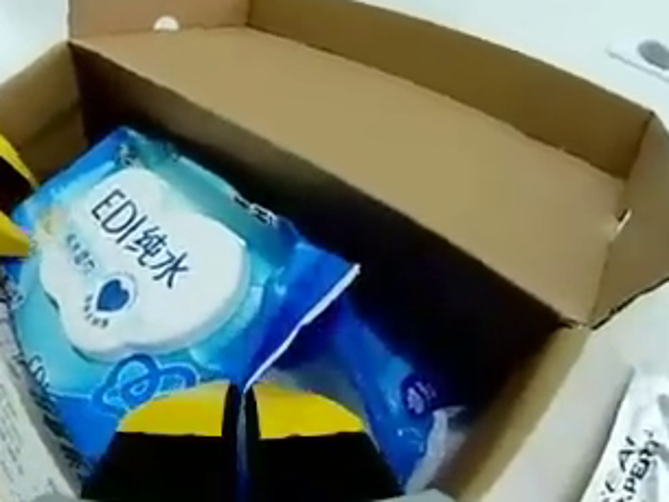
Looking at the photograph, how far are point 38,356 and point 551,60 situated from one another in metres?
0.360

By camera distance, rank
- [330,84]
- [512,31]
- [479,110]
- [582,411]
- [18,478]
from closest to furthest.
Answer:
[18,478] → [582,411] → [330,84] → [479,110] → [512,31]

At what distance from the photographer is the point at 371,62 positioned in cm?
27.2

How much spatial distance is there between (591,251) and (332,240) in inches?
3.36

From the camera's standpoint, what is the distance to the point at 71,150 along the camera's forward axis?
0.260 m

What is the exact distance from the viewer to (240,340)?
0.142 meters

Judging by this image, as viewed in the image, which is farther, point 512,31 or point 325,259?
point 512,31

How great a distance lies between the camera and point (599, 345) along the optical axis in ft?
0.592

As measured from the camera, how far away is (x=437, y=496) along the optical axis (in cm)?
6.7

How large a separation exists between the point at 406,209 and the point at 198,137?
9.6cm

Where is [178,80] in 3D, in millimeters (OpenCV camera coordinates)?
(-65, -73, 179)

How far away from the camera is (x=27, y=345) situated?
15.6cm

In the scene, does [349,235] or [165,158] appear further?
[165,158]

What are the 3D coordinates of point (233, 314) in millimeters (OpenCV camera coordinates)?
(-32, 21, 148)

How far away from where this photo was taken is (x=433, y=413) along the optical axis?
13.9 centimetres

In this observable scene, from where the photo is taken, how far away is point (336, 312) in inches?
5.71

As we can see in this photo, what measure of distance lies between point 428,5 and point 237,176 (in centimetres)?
28.7
